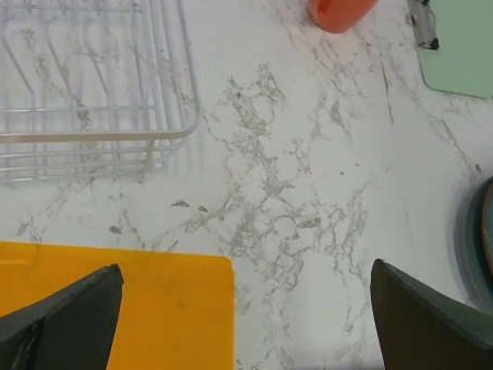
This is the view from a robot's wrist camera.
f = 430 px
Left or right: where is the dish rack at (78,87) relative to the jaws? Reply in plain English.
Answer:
For alignment with the dish rack at (78,87), the direction of travel is left.
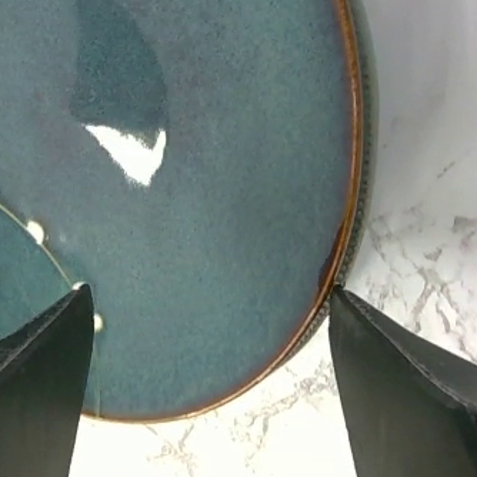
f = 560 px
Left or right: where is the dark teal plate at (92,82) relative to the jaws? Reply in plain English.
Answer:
For alignment with the dark teal plate at (92,82), the direction of travel is left.
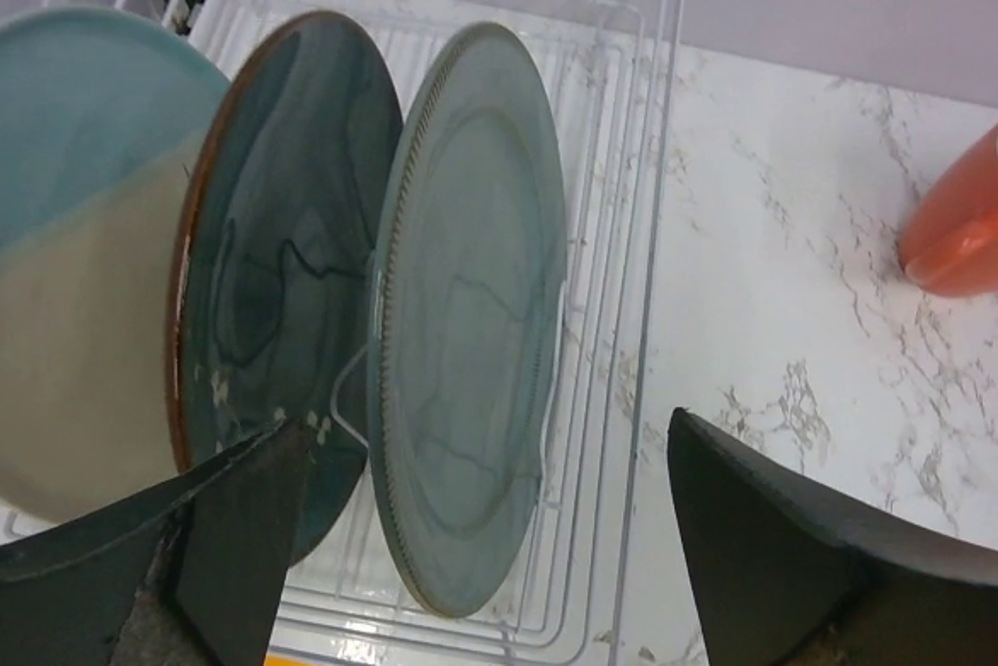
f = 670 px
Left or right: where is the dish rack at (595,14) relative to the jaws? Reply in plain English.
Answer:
For alignment with the dish rack at (595,14), the direction of travel is right.
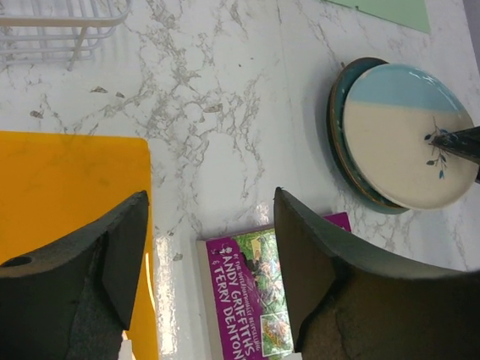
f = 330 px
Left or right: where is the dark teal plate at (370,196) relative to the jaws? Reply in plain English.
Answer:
For alignment with the dark teal plate at (370,196), the direction of travel is right.
